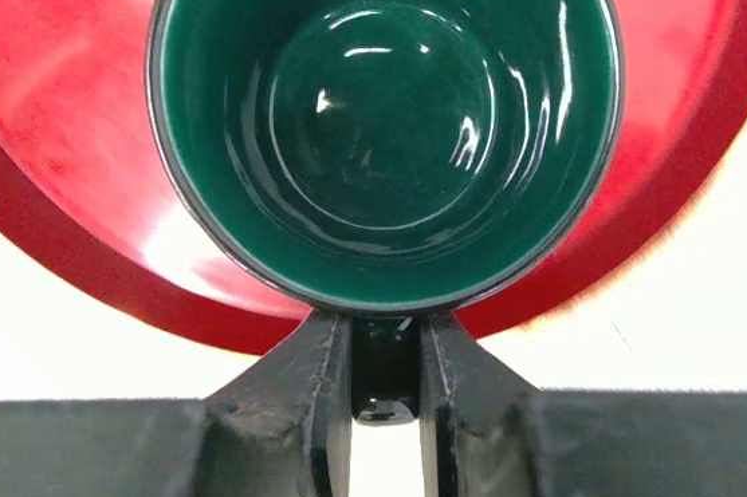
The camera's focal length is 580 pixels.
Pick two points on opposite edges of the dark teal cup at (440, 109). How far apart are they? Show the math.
True span ≈ 8.7 cm
Edge pixels: (150, 109), (620, 109)
Span in the image = 620 − 150 = 470 px
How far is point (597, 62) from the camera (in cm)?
11.0
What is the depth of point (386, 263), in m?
0.131
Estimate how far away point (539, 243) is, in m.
0.110
